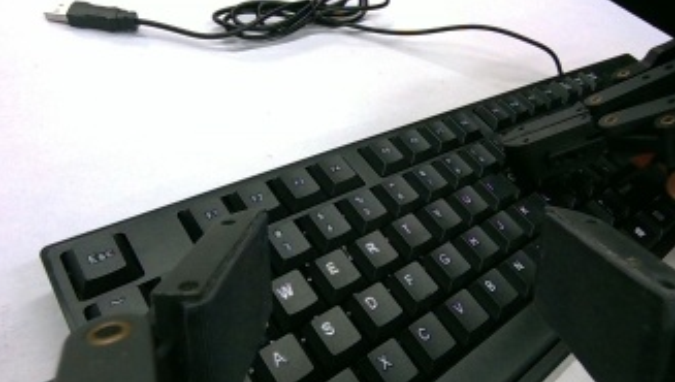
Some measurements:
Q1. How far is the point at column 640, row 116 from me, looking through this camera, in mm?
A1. Roughly 178 mm from the viewpoint.

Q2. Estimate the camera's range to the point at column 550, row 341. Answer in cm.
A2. Somewhere near 16.1 cm.

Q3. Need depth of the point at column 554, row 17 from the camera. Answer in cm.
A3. The point at column 554, row 17 sits about 44.7 cm away.

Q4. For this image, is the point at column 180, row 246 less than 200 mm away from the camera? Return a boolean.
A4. true

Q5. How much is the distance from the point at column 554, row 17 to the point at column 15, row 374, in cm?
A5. I'd say 50.1 cm.

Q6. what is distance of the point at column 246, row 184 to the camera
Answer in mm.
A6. About 177 mm.

